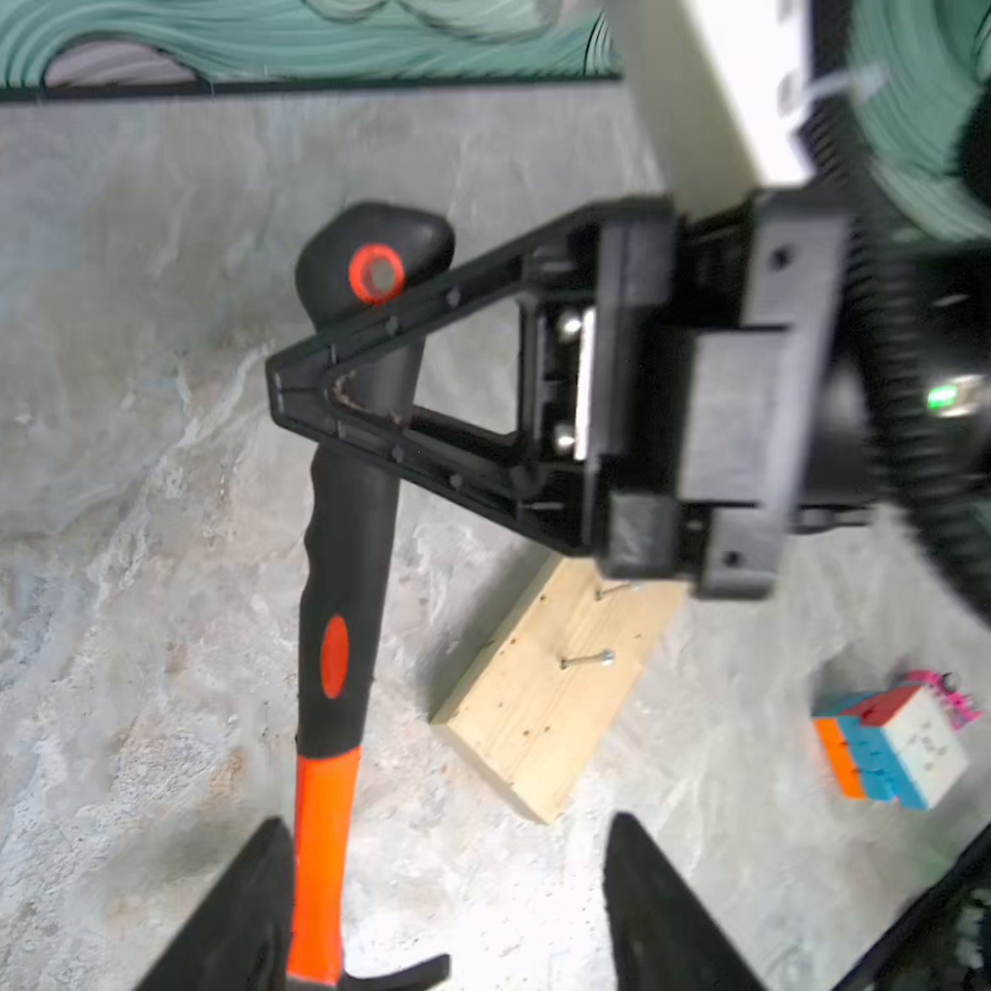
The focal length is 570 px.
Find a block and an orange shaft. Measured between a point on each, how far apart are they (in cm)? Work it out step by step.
Block: pixel (542, 699), depth ≈ 32.1 cm
Orange shaft: pixel (320, 838), depth ≈ 17.1 cm
Difference across the image ≈ 9.3 cm
Depth difference = 32.1 − 17.1 = 15.0 cm
Total distance = √(difference across the image² + depth difference²) = √(9.3² + 15.0²) = 17.6 cm
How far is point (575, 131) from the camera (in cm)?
51.9
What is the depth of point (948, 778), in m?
0.37
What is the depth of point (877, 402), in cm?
9.5
